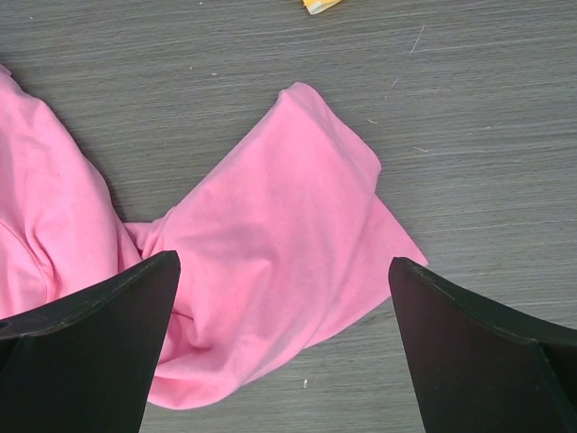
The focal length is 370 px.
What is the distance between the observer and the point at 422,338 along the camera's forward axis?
0.112 metres

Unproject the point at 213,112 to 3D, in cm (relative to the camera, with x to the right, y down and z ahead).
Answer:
(-6.6, -9.1, 32.2)

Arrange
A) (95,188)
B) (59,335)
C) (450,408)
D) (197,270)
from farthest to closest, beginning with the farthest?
(95,188) → (197,270) → (450,408) → (59,335)

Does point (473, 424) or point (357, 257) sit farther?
point (357, 257)

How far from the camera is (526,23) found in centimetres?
31.1

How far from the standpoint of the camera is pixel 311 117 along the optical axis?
11.31 inches

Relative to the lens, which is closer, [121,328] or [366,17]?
[121,328]

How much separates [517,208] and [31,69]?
1.457 ft

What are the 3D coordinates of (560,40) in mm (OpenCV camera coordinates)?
(230, -149, 310)

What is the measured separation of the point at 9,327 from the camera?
7.2 centimetres

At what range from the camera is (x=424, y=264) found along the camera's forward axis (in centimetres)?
31.1

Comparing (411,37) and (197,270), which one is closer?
(197,270)

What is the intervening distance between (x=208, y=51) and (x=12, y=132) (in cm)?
17.6

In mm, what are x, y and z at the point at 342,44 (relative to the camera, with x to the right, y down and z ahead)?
(46, -148, 317)

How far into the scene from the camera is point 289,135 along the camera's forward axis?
294 mm

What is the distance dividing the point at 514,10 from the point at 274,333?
13.09 inches

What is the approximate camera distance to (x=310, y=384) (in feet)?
1.042

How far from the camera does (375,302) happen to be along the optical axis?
0.310 meters

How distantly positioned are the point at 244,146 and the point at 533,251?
25.8 cm

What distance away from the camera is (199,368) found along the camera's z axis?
0.879ft

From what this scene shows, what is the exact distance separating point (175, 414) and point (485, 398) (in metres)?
0.315

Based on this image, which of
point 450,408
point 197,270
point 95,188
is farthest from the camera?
point 95,188

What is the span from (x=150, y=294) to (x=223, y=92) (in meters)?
0.242
